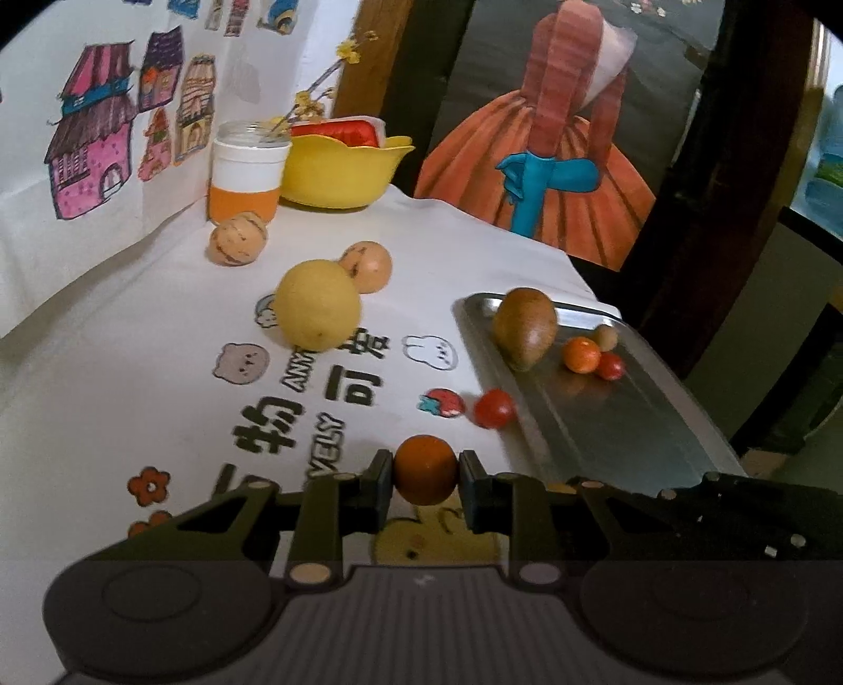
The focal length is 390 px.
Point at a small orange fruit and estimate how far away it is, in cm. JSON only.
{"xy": [425, 462], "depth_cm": 13.8}
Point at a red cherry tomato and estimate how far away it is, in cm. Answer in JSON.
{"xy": [496, 408], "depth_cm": 22.8}
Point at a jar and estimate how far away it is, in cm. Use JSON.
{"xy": [247, 167], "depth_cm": 31.7}
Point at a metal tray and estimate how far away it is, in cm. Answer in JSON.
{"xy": [636, 433], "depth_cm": 26.8}
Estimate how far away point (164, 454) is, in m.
0.155
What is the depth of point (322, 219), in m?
0.435
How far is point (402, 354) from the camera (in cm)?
27.1
